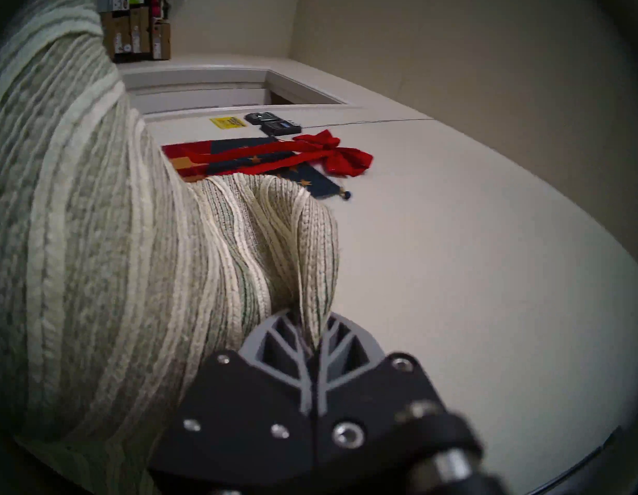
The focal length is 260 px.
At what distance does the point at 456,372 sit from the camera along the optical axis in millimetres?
352

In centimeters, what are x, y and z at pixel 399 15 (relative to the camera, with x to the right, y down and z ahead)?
(55.6, -155.8, 143.1)

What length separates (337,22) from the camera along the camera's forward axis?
1.781 meters

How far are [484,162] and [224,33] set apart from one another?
214.1 centimetres

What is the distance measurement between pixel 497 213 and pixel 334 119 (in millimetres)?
752

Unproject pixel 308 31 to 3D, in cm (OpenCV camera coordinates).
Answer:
(-8.8, -195.6, 201.2)

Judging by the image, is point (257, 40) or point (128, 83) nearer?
point (128, 83)

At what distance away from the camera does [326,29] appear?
1879mm

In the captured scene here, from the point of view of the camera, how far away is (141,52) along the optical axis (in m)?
1.276

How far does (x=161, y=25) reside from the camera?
1.256 metres

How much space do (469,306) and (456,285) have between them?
51 mm

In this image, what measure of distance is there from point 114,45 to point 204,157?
151.8 cm

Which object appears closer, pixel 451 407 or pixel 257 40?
pixel 451 407

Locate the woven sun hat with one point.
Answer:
(108, 257)

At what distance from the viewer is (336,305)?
39.4 centimetres

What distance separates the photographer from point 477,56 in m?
1.223

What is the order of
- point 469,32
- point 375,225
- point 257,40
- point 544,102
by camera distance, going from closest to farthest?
point 375,225 → point 544,102 → point 469,32 → point 257,40

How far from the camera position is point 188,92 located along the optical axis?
1.380 metres
